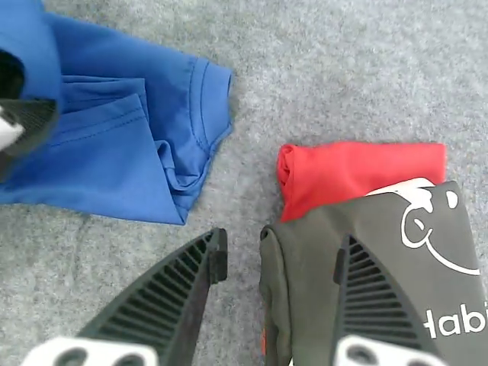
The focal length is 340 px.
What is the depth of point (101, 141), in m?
0.212
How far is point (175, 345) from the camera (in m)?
0.081
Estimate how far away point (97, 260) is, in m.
0.230
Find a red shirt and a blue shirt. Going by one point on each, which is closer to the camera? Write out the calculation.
Red shirt: pixel (358, 172), depth ≈ 25.8 cm
Blue shirt: pixel (114, 145), depth ≈ 21.3 cm
Comparison: 21.3 < 25.8
Closer: blue shirt
